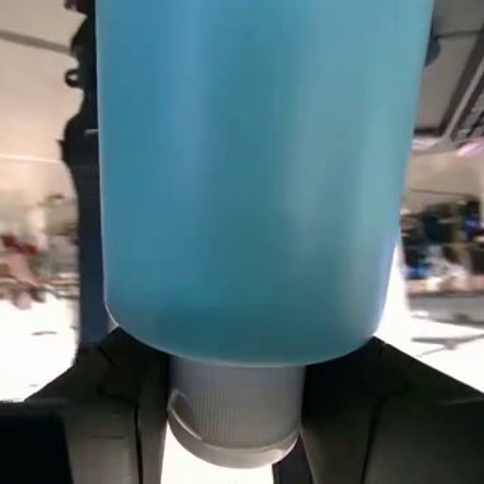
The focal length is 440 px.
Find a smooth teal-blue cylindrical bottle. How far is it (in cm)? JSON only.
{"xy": [260, 89], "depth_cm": 6.0}
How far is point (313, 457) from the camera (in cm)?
8.7
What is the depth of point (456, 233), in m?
3.42
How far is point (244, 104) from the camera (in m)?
0.06
